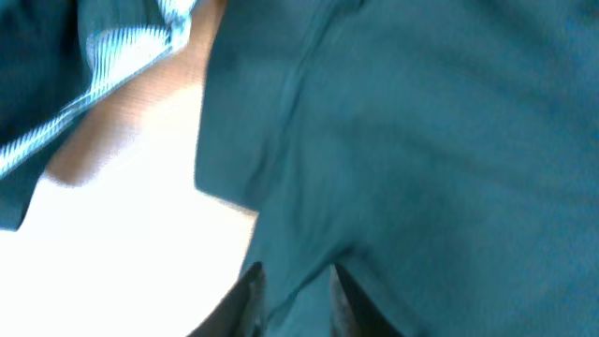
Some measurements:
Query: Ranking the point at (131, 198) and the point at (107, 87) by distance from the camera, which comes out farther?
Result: For the point at (131, 198) versus the point at (107, 87), the deeper object is the point at (131, 198).
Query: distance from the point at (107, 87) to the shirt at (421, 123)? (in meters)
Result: The estimated distance from the shirt at (421, 123) to the point at (107, 87) is 0.229 m.
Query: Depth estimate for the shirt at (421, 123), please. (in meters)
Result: The shirt at (421, 123) is at a depth of 0.259 m.
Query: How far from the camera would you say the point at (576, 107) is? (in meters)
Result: The distance from the camera to the point at (576, 107) comes out to 0.279 m.
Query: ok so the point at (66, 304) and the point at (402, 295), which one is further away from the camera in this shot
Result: Measured from the camera, the farther of the point at (66, 304) and the point at (402, 295) is the point at (402, 295).
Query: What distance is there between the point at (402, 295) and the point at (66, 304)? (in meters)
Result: The 3D distance between the point at (402, 295) and the point at (66, 304) comes to 0.291 m.
